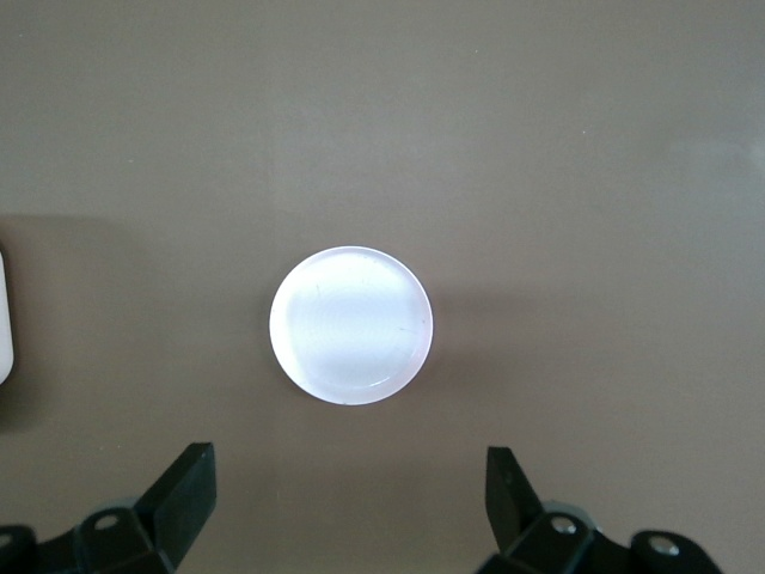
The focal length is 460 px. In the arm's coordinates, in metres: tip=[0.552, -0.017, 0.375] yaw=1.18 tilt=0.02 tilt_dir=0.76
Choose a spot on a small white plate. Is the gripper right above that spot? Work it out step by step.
Small white plate: pixel (352, 316)
Spot straight below the gripper: (367, 300)
Offset right in the image ≈ -0.018 m
Offset up in the image ≈ -0.018 m
Image right, in the arm's axes = (cos(yaw), sin(yaw)) = (cos(1.18), sin(1.18)) = (0.381, 0.925)
Image up, in the arm's axes = (-sin(yaw), cos(yaw)) = (-0.925, 0.381)
Move = offset right * image right + offset up * image up = -0.018 * (0.381, 0.925) + (-0.018) * (-0.925, 0.381) = (0.010, -0.024) m
New position = tip + move = (0.552, -0.017) + (0.010, -0.024) = (0.562, -0.041) m
Distance to move = sqrt(0.010^2 + (-0.024)^2) = 0.026 m
Lined up (within 0.02 m)? 0.026 >= 0.02, so no
